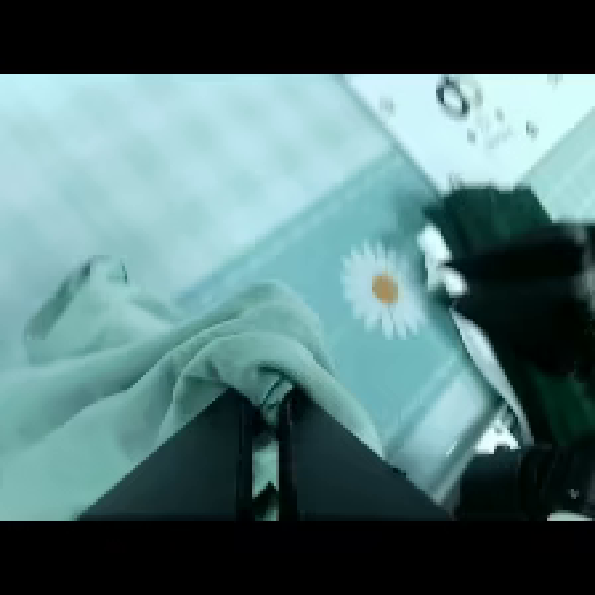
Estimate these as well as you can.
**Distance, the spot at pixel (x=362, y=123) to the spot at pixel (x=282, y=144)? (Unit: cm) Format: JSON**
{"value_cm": 13.4}

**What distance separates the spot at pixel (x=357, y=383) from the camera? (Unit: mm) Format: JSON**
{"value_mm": 643}

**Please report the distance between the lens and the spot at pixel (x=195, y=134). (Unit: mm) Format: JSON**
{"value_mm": 667}

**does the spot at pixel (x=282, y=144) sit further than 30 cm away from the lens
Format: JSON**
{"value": true}

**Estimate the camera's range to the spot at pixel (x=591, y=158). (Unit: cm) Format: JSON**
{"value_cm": 101.6}

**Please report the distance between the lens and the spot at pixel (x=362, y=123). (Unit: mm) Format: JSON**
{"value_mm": 796}

